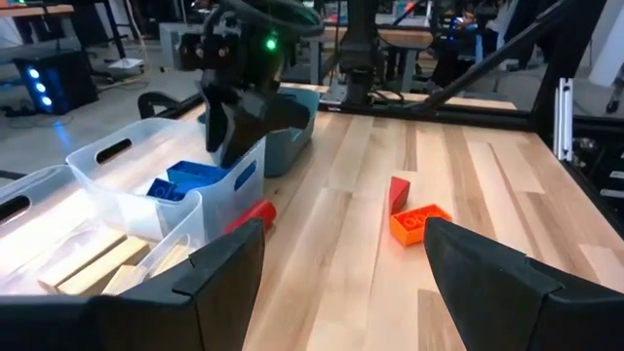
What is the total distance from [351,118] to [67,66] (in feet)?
11.73

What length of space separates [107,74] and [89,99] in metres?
0.66

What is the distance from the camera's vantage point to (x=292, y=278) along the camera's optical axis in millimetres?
315

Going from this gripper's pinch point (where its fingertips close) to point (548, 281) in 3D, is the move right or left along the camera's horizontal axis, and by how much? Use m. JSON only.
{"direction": "right", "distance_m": 0.037}

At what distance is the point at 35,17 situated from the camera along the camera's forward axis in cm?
304.2

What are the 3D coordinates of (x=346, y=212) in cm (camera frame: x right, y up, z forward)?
(4.1, -4.3, 40.7)

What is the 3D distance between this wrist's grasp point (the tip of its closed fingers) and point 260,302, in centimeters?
21.3

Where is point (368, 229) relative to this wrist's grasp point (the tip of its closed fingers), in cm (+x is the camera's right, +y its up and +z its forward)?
(5.3, -4.2, 26.8)

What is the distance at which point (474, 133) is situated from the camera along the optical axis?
63.3 centimetres

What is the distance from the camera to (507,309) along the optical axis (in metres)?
0.07

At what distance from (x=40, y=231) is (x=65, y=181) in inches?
4.12

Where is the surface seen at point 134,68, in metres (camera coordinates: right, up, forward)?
(-2.287, 1.387, 3.962)

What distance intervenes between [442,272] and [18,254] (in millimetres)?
434

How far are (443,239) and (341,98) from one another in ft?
2.19

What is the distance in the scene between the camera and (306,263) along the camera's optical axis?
331 mm

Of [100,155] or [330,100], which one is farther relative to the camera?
[330,100]

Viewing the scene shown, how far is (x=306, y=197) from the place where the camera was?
0.43m

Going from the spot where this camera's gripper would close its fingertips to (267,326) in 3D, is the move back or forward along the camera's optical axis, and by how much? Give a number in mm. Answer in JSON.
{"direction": "forward", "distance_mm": 161}

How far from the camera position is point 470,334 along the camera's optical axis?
0.267 ft

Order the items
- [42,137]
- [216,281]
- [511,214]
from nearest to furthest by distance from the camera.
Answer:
1. [216,281]
2. [511,214]
3. [42,137]

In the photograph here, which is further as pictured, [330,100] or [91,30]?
[91,30]

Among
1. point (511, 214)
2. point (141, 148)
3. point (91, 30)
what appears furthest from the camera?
point (91, 30)

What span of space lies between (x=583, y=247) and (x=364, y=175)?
27.7 cm

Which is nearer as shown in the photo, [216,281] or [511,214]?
[216,281]

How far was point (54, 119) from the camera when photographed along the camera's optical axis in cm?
297.3

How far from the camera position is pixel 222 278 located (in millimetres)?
70

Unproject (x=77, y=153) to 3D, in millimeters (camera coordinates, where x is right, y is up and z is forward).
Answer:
(-277, 29, 365)
